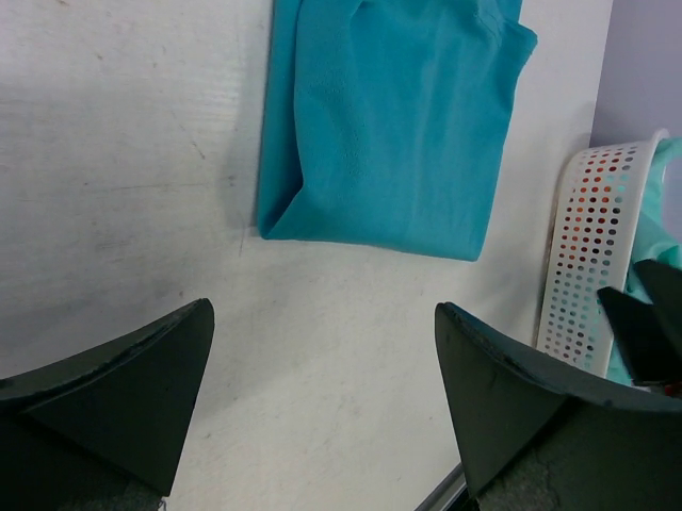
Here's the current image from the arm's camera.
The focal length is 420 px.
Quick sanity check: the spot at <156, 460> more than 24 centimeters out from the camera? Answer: no
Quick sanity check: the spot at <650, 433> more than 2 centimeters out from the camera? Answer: yes
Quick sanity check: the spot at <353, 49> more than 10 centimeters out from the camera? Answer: yes
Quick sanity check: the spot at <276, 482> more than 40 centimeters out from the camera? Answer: no
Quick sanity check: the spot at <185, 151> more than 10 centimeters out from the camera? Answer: yes
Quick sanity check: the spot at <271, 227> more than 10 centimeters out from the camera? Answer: yes
